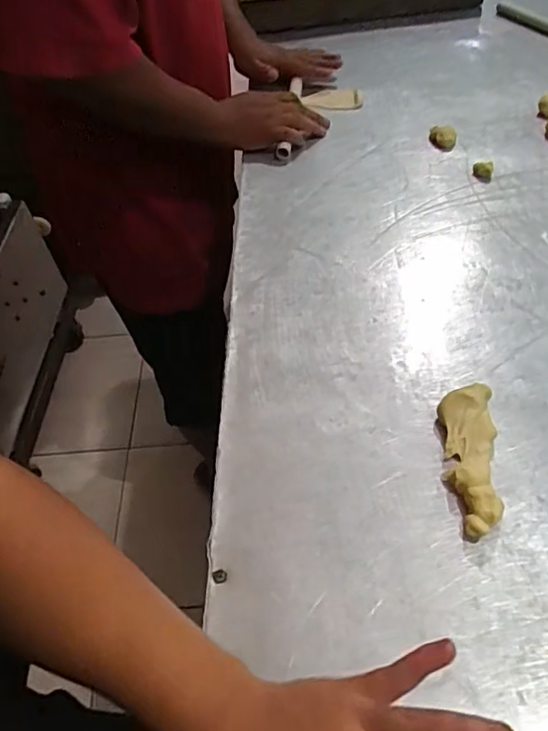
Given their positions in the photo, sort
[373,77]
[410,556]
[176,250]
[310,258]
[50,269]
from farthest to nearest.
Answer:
[176,250] → [50,269] → [373,77] → [310,258] → [410,556]

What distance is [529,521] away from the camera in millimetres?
462

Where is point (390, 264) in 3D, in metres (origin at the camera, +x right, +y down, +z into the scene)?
(0.131, -0.114, 0.648)

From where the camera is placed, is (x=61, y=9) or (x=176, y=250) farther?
(x=176, y=250)

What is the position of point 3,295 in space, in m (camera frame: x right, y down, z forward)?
(-0.611, -0.160, 1.317)

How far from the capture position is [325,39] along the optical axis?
3.288ft

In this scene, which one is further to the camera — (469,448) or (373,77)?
(373,77)

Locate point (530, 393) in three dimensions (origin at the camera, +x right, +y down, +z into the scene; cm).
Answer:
(23.4, 2.5, 53.1)

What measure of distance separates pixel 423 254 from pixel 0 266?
41.65 inches

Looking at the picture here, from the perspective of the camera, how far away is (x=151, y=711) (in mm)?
327

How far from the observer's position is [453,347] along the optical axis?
57.0 cm

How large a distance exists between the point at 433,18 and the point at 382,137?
43.7 cm

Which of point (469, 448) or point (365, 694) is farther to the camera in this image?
point (469, 448)

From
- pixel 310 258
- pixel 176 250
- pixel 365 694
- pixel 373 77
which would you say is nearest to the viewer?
pixel 365 694

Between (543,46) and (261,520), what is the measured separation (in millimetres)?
935

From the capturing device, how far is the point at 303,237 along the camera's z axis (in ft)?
2.26

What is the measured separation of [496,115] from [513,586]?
0.67 meters

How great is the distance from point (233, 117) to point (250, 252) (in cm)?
23.0

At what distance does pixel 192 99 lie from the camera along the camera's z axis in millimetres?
725

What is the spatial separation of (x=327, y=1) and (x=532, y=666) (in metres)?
1.04

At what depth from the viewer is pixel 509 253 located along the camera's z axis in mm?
650

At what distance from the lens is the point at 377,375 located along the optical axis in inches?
22.13

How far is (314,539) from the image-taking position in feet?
1.54
